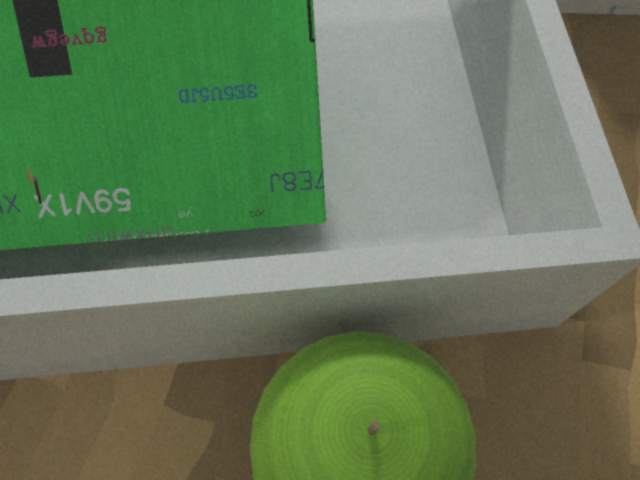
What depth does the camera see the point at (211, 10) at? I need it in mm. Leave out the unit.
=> 188
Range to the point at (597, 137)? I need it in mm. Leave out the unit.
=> 199
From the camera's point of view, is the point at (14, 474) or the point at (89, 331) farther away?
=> point at (14, 474)
